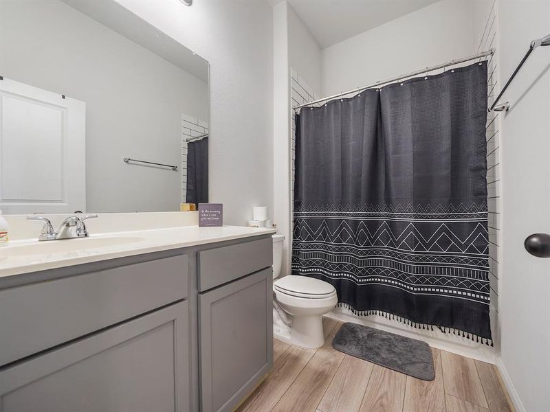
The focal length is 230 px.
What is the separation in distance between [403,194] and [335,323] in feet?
3.84

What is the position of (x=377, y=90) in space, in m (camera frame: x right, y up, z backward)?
(0.76, 0.86, -1.74)

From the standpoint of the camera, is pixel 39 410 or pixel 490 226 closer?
pixel 39 410

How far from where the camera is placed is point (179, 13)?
4.49ft

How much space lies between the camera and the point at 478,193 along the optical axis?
140 centimetres

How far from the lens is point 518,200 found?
3.55 ft

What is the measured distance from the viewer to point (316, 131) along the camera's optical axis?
205 centimetres

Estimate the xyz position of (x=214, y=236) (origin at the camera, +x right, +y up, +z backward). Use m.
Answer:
(-0.25, -0.13, -0.98)

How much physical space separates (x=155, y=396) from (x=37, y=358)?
38cm

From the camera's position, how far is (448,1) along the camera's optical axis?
199 cm

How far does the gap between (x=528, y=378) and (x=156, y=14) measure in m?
2.47

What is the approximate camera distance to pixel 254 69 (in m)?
1.92

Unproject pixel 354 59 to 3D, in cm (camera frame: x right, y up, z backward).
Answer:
(85, 156, -248)

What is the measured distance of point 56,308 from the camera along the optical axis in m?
0.56

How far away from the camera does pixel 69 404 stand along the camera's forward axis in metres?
0.58

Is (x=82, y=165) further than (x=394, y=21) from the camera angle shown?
No

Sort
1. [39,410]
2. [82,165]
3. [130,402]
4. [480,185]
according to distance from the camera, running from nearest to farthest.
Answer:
[39,410] < [130,402] < [82,165] < [480,185]

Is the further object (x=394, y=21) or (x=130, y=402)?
(x=394, y=21)

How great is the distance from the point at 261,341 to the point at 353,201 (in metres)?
1.19

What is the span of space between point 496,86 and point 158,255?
1.99m

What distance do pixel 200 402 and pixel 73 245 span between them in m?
0.77

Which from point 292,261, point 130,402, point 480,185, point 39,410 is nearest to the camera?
point 39,410

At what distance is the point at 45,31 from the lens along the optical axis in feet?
3.04
